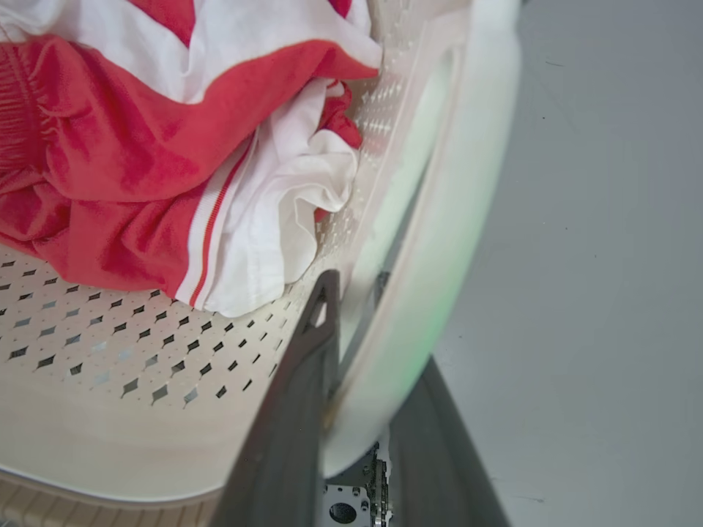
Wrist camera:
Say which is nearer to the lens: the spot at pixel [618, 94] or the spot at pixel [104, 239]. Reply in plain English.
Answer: Measured from the camera, the closer of the spot at pixel [618, 94] and the spot at pixel [104, 239] is the spot at pixel [104, 239].
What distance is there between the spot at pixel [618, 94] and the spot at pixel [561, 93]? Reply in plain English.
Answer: As the crow flies, the spot at pixel [618, 94] to the spot at pixel [561, 93] is 6.6 cm.
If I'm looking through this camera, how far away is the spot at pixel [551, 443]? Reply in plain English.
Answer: The spot at pixel [551, 443] has a depth from the camera of 47.0 cm.
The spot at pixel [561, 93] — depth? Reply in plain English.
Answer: Measured from the camera, the spot at pixel [561, 93] is 40.2 cm away.
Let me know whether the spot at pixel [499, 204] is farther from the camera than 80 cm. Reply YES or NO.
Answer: NO
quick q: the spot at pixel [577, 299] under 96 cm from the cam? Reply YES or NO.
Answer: YES
